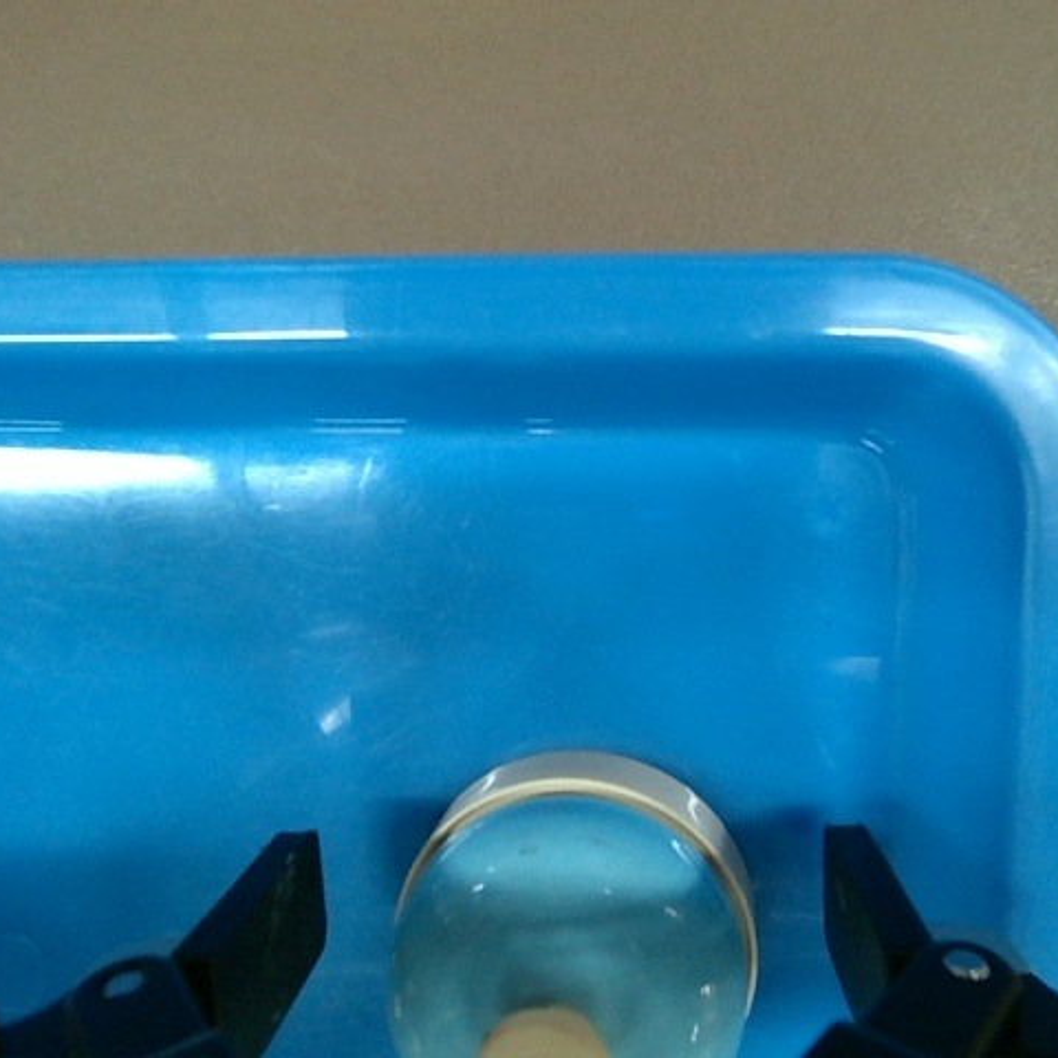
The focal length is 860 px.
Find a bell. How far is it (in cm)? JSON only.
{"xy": [576, 900], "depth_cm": 12.9}
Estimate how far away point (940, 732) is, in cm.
14.0
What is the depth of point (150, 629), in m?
0.162
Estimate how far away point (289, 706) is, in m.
0.162
